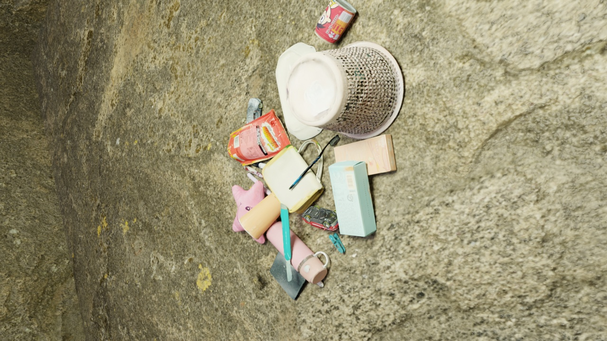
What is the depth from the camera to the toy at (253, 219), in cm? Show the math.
Edges: (259, 181), (259, 243)
Actual size across the line of sight ≈ 18.4 cm
Size in the image = 243 − 181 = 62 px
Focal length ≈ 440 px
Distance = focal length × actual size / size in the image = 440 × 18.4 / 62 = 130.6 cm
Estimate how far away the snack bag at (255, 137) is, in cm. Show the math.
Edges: (229, 155), (283, 125)
Actual size across the line of sight ≈ 17.8 cm
Size in the image = √((283 − 229)² + (155 − 125)²) = 62 px
Distance = focal length × actual size / size in the image = 440 × 17.8 / 62 = 126.3 cm
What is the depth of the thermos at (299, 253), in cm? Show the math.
Edges: (266, 232), (326, 274)
Actual size across the line of sight ≈ 19.8 cm
Size in the image = √((326 − 266)² + (274 − 232)²) = 73 px
Distance = focal length × actual size / size in the image = 440 × 19.8 / 73 = 119.3 cm
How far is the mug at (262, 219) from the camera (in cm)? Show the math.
Edges: (245, 231), (280, 202)
Actual size across the line of sight ≈ 12.5 cm
Size in the image = √((280 − 245)² + (231 − 202)²) = 45 px
Distance = focal length × actual size / size in the image = 440 × 12.5 / 45 = 122.2 cm
